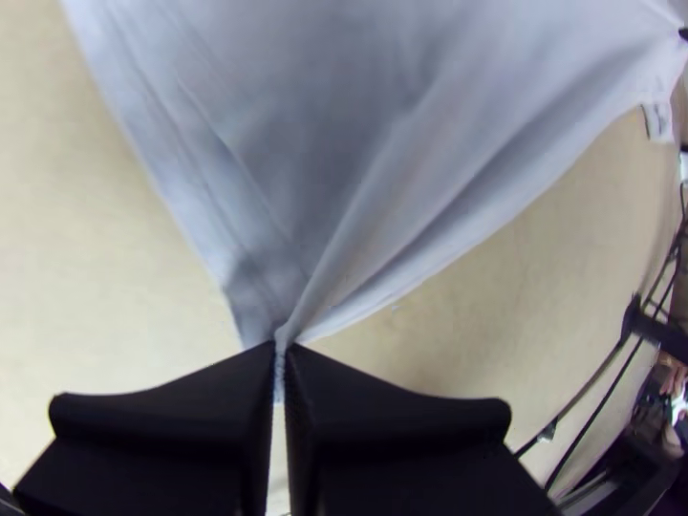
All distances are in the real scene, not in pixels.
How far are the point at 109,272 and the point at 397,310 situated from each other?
5.23 inches

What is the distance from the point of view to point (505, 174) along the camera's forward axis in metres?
0.157

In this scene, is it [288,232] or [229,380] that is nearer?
[229,380]

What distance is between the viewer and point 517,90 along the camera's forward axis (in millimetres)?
148

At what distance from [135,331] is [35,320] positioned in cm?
5.6

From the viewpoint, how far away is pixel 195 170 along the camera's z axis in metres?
0.115

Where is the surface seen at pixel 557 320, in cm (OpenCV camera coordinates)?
(16.5, 4.5, 20.9)

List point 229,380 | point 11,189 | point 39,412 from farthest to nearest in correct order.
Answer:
point 39,412
point 11,189
point 229,380

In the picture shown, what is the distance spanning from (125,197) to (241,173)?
49mm

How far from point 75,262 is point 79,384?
6.6 centimetres

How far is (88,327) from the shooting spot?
0.372 feet

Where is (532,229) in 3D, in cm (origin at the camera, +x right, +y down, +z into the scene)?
(11.7, -1.7, 17.8)

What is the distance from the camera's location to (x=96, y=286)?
0.112 meters

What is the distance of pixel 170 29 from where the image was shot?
0.098 metres

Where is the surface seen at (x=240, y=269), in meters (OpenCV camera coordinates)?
(-0.042, 0.005, 0.129)

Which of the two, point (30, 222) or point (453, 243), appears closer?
point (30, 222)

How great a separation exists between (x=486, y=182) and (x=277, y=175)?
104mm

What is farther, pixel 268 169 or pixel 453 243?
pixel 453 243

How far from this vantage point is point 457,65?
0.137 meters

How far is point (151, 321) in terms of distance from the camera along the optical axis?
0.123 m

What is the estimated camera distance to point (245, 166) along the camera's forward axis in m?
0.121

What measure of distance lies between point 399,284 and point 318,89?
9.3 cm

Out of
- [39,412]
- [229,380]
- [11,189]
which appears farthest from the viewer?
[39,412]
